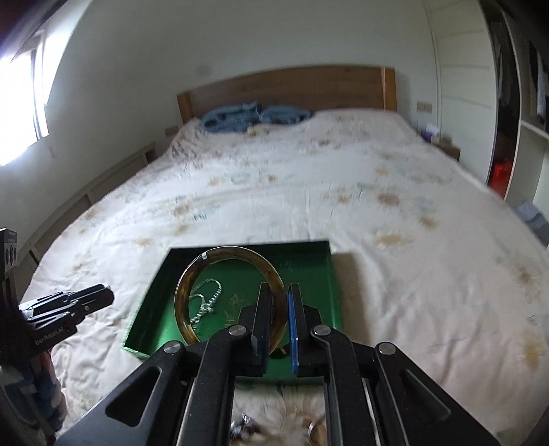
- which one is more distant pixel (261, 218) or the green tray @ (332, 282)
- pixel (261, 218)
- Tell me the distance from the viewpoint to pixel (208, 216).
- 52.0 cm
- Of pixel (236, 53) and pixel (305, 140), which has the smaller depth?
- pixel (305, 140)
- distance camera pixel (247, 91)
- 141.5 cm
